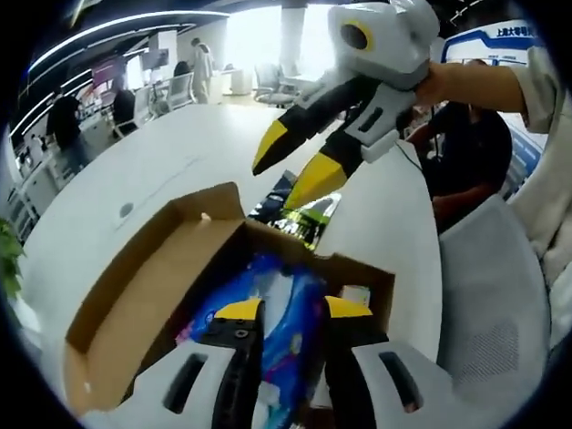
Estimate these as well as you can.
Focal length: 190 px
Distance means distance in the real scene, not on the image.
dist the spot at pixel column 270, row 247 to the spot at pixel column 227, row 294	62 mm
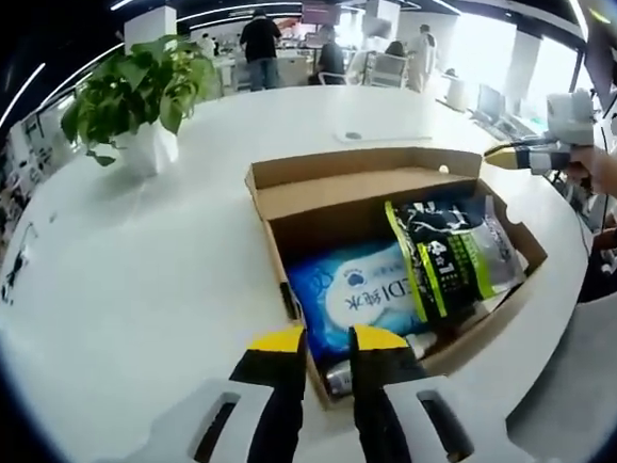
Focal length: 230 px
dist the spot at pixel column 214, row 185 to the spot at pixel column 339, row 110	475 mm
